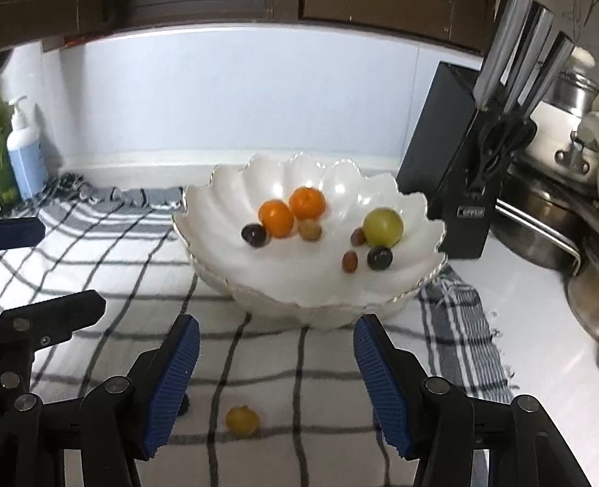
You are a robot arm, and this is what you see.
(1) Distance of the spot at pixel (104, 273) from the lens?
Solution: 32.8 centimeters
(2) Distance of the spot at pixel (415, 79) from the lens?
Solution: 44.1 centimeters
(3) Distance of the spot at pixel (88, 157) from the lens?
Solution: 46.1 centimeters
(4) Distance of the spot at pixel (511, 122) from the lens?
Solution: 26.6 centimeters
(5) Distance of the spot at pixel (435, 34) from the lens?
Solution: 45.3 centimeters
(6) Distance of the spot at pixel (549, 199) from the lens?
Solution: 35.2 centimeters
